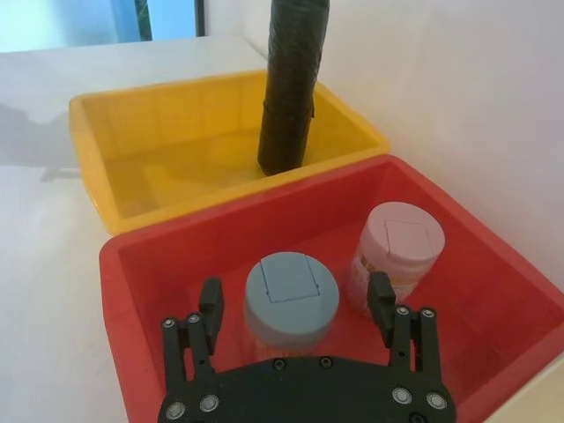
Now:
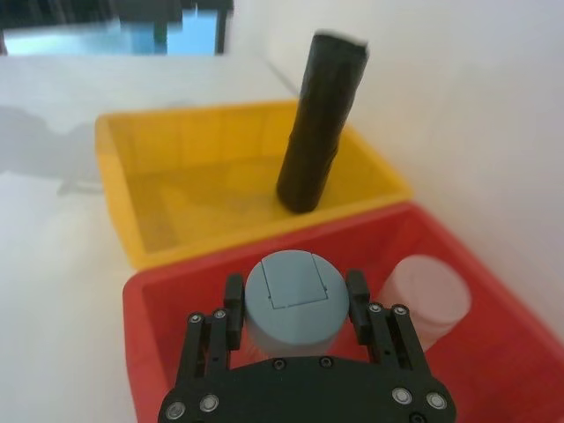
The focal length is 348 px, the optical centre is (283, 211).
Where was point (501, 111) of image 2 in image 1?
[473, 52]
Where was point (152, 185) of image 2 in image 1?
[135, 165]
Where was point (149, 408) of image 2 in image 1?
[127, 357]
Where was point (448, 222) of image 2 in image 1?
[433, 175]
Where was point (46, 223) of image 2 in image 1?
[31, 208]
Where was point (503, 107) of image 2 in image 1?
[474, 47]
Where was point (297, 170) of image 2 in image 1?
[274, 134]
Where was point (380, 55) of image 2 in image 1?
[352, 13]
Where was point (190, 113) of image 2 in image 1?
[164, 88]
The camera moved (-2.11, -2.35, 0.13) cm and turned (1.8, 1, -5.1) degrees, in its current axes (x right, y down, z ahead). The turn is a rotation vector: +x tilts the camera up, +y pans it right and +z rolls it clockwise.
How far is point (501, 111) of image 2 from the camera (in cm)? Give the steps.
In image 1: (473, 52)
Lens distortion: small
Without the rotation = (473, 52) rotated by (-1.8, -1, 5.1) degrees = (475, 83)
Parallax in y = 83 - 111 = -28 px
Pixels from centre = 83 - 211 = -128 px
Depth = (focal length * move down - pixels from centre * move ahead) / parallax = (348 * (-2.35) - (-128) * 0.13) / (-28) = (-817.8 - (-16.64)) / (-28) = -801.16 / (-28) = 28.6 cm
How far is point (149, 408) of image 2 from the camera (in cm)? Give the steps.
In image 1: (127, 357)
Lens distortion: small
Without the rotation = (127, 357) rotated by (-1.8, -1, 5.1) degrees = (104, 356)
Parallax in y = 356 - 408 = -52 px
Pixels from centre = 356 - 211 = 145 px
Depth = (focal length * move down - pixels from centre * move ahead) / parallax = (348 * (-2.35) - 145 * 0.13) / (-52) = (-817.8 - 18.85) / (-52) = -836.65 / (-52) = 16.1 cm
